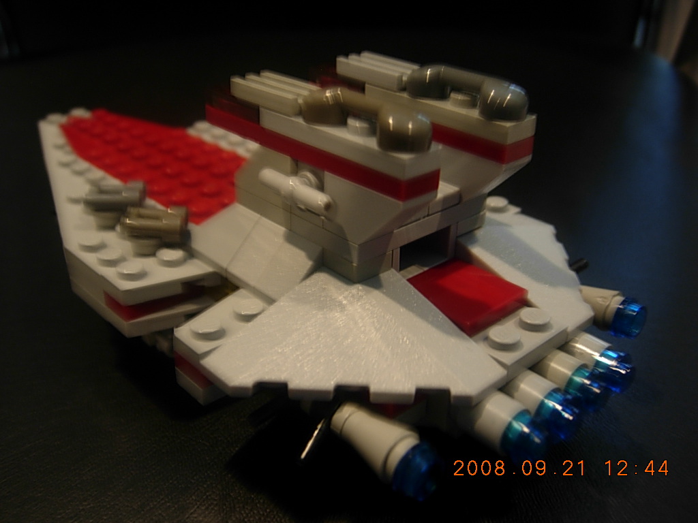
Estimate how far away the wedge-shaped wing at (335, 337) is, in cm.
10.5
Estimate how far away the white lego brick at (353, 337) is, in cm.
10.5
